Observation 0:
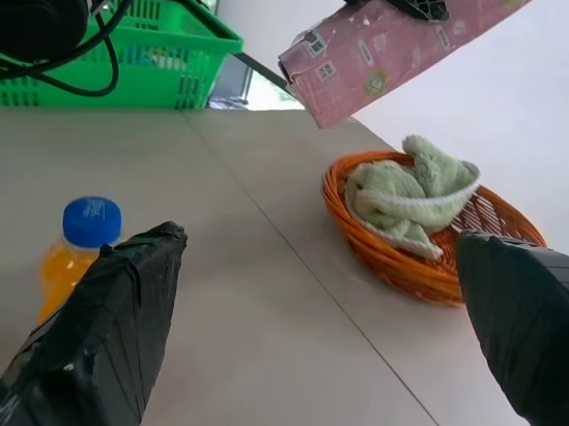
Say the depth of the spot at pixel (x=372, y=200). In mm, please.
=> I'd estimate 461 millimeters.
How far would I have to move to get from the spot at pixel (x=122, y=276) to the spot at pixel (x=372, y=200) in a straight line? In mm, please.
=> About 413 millimeters apart.
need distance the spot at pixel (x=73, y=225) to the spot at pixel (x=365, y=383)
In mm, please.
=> ~270 millimeters
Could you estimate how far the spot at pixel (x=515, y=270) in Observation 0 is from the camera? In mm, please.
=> That's 78 millimeters.
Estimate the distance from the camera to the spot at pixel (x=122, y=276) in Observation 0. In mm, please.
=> Roughly 68 millimeters.
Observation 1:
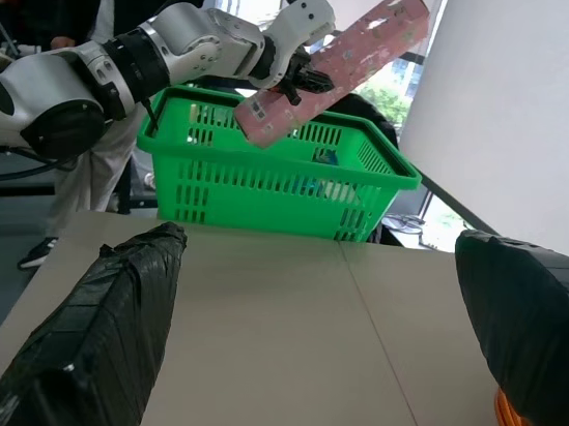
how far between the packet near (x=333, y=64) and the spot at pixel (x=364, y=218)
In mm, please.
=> Best guess: 231 millimeters.
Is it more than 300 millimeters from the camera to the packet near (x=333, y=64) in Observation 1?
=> Yes.
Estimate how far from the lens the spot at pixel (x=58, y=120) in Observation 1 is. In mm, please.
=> The camera is 302 millimeters from the spot at pixel (x=58, y=120) in Observation 1.
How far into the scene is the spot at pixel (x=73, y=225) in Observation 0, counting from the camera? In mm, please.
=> The spot at pixel (x=73, y=225) in Observation 0 sits about 208 millimeters away.
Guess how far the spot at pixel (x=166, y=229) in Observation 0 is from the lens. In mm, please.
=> 95 millimeters or so.
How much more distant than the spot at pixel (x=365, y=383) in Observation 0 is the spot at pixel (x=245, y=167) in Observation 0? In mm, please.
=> Looks like 223 millimeters.
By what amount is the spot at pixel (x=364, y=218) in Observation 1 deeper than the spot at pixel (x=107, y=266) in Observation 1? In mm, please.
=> 534 millimeters, approximately.
